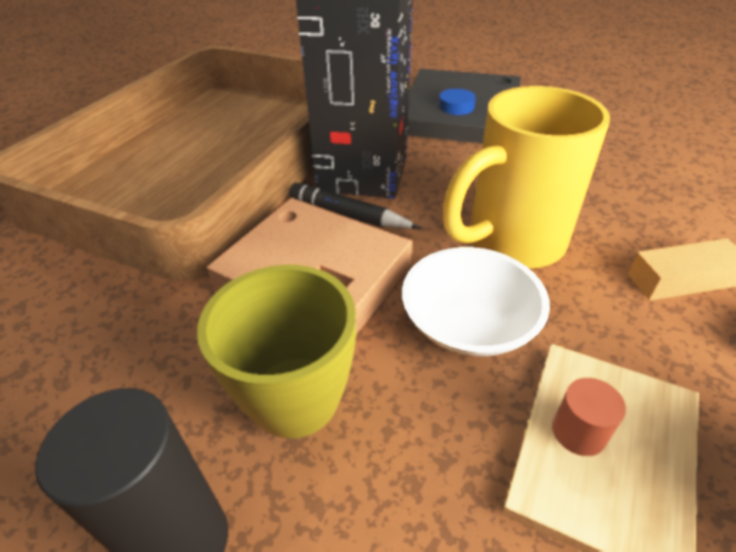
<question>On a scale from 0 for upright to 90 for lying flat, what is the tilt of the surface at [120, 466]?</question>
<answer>~90°</answer>
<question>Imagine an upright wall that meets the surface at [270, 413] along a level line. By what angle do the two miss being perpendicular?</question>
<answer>~80°</answer>
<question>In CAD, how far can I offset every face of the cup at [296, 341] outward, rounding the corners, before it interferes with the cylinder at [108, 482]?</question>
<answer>~1 inch</answer>
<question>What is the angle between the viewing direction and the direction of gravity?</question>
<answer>~46°</answer>
